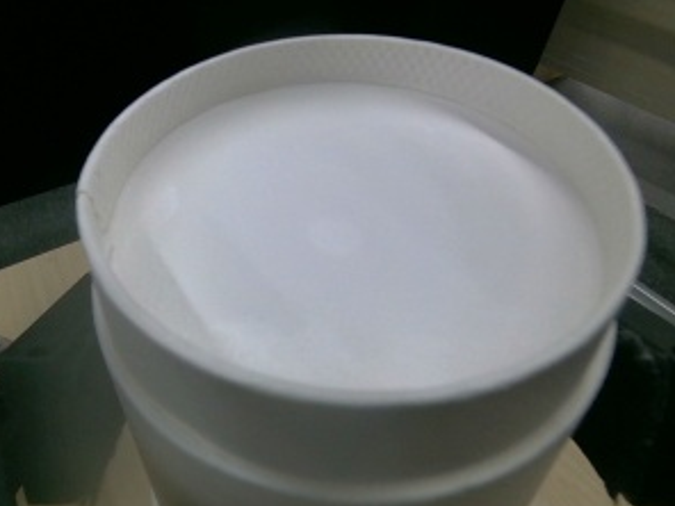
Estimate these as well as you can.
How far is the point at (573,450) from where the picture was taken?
About 0.37 m from the camera.
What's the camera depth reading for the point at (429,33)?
About 1.18 m.
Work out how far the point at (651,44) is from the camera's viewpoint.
Looks like 1.42 m.
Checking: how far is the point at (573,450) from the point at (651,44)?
Somewhere around 1.43 m.
